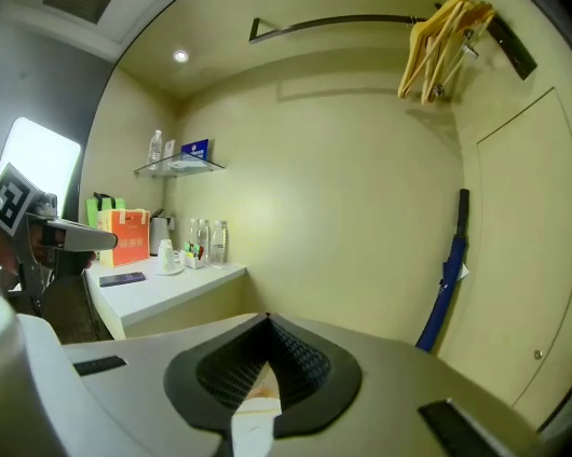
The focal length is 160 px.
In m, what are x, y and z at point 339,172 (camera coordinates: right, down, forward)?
(0.213, -0.219, 0.617)

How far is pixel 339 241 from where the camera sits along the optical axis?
0.627 m

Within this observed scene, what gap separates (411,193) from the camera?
533 millimetres

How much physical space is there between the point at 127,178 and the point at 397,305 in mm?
1535

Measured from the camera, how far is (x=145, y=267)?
549mm

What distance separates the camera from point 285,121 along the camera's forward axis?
0.676 m

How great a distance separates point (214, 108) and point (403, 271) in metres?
1.295

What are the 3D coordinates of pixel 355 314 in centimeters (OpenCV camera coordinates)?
(29.2, 35.2, 61.0)

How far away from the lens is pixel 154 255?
2.408ft

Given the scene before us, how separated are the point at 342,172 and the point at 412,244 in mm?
382

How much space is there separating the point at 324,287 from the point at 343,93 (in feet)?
2.778

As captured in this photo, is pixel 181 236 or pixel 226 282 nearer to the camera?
pixel 226 282

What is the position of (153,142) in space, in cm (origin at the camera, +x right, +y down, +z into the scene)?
(-73.2, -48.8, 68.1)

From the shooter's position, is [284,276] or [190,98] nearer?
[284,276]

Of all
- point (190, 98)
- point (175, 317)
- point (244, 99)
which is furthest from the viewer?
point (190, 98)

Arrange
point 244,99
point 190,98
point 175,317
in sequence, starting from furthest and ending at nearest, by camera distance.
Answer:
point 190,98
point 244,99
point 175,317

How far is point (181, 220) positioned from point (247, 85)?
2.983ft

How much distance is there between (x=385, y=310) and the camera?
0.570 meters

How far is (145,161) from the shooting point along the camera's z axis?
79.4 cm

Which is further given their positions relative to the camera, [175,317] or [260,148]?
[260,148]

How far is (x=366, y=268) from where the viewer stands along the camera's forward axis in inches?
23.47

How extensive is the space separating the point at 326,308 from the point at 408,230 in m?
0.451

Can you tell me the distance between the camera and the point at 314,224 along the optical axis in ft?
2.152
